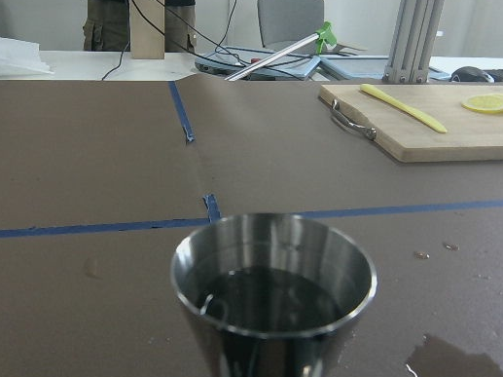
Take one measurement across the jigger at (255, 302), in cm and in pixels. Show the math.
Actual size: about 7.5 cm
Endpoints: (180, 302), (369, 302)
Size in the image = 369 - 180 = 189 px
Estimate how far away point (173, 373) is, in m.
0.227
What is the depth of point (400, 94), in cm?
65.0
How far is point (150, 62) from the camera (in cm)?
124.7
